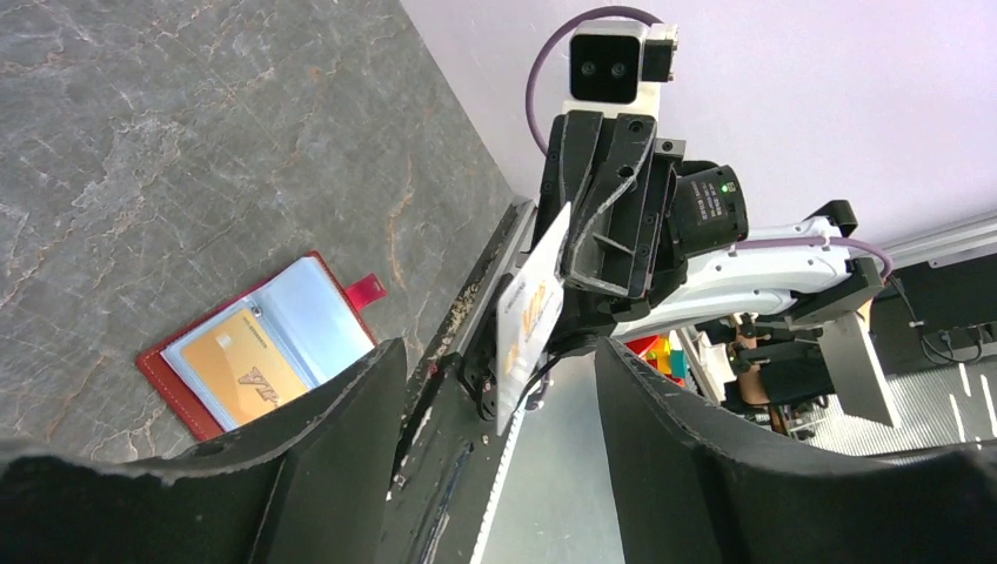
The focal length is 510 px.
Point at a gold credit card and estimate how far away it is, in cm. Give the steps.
Position in the image: (240, 364)
Edge pixels: (212, 393), (275, 347)
Apparent size = √((275 - 212)² + (393 - 347)²) = 78 px
True size ≈ 4.9 cm
Distance = focal length · true size / apparent size = 510 · 4.9 / 78 = 32.0 cm
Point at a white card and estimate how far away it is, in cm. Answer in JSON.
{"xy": [530, 300], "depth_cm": 17.4}
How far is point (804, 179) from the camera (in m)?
0.707
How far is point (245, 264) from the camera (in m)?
0.357
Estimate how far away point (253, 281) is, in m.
0.359
